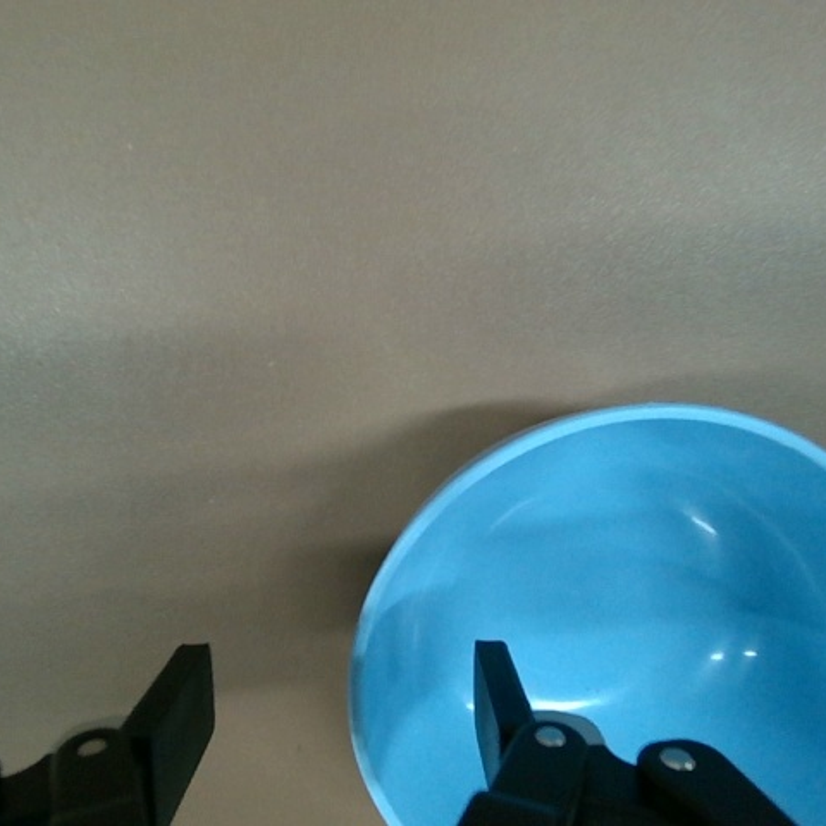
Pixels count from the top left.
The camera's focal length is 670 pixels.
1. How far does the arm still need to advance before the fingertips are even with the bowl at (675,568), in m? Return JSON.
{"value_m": 0.030}
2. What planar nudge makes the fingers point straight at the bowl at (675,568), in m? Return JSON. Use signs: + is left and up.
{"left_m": -0.094, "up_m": 0.017}
